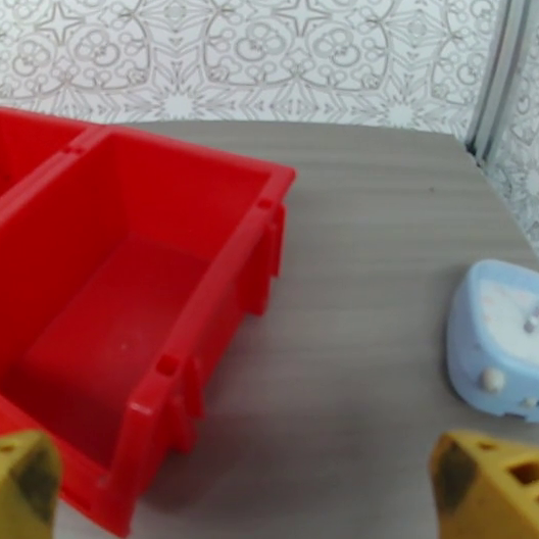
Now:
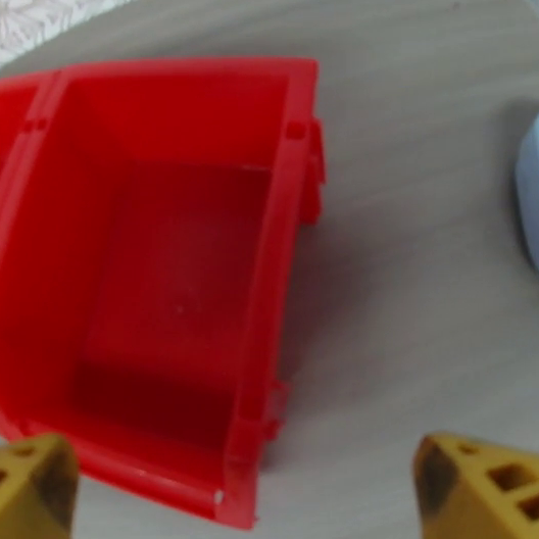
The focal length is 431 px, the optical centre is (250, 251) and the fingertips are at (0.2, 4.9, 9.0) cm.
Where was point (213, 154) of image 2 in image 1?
[193, 241]
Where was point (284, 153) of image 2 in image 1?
[249, 213]
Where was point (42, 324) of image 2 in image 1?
[7, 300]
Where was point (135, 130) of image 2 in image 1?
[141, 198]
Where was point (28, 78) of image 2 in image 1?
[78, 121]
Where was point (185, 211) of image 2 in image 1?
[155, 279]
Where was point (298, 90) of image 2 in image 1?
[275, 182]
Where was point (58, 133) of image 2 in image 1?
[88, 163]
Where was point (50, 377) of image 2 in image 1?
out of view
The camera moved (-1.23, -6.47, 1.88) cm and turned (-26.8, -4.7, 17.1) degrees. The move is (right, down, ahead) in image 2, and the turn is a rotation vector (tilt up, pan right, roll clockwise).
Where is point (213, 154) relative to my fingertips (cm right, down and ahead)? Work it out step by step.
Same point in image 1: (193, 241)
Lens distortion: small
With the camera's turn undone = (193, 241) rotated by (26.8, 4.7, -17.1) degrees = (191, 40)
Disparity in y = 40 - 154 = -114 px
Pixels from centre = 40 - 251 = -211 px
Depth = (focal length * move down - pixels from centre * move ahead) / disparity = (431 * (-6.47) - (-211) * 1.88) / (-114) = (-2788.57 - (-396.68)) / (-114) = -2391.89 / (-114) = 21.0 cm
Right of the camera = (x - centre x) * depth / focal length = (213 - 250) * 21.0 / 431 = -1.8 cm
Down from the camera = (y - centre y) * depth / focal length = (154 - 251) * 21.0 / 431 = -4.7 cm
Offset = (right, down, depth) - fingertips = (-1.8, -4.7, 21.0) - (0.2, 4.9, 9.0) = (-2.0, -9.6, 12.0) cm
If I closed now, would that point be between the fingertips? no
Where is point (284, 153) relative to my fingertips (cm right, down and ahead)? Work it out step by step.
Same point in image 1: (249, 213)
Lens distortion: small
With the camera's turn undone = (249, 213) rotated by (26.8, 4.7, -17.1) degrees = (240, -17)
Disparity in y = -17 - 153 = -170 px
Pixels from centre = -17 - 251 = -268 px
Depth = (focal length * move down - pixels from centre * move ahead) / disparity = (431 * (-6.47) - (-268) * 1.88) / (-170) = (-2788.57 - (-503.84)) / (-170) = -2284.73 / (-170) = 13.4 cm
Right of the camera = (x - centre x) * depth / focal length = (284 - 250) * 13.4 / 431 = 1.1 cm
Down from the camera = (y - centre y) * depth / focal length = (153 - 251) * 13.4 / 431 = -3.0 cm
Offset = (right, down, depth) - fingertips = (1.1, -3.0, 13.4) - (0.2, 4.9, 9.0) = (0.9, -7.9, 4.4) cm
If I closed now, would that point be between the fingertips? no
